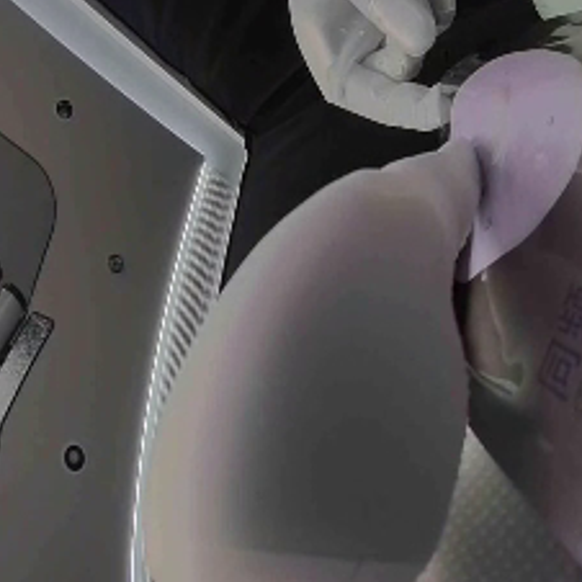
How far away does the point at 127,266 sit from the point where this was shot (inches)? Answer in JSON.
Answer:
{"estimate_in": 60.0}
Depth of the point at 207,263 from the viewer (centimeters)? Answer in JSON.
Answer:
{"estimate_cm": 176.5}
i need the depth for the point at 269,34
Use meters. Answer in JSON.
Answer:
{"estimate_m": 1.354}
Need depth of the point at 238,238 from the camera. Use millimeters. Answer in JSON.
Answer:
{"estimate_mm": 1776}
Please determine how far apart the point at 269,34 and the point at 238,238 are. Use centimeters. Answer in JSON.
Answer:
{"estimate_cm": 79.4}
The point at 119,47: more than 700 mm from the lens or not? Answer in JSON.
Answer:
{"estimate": true}
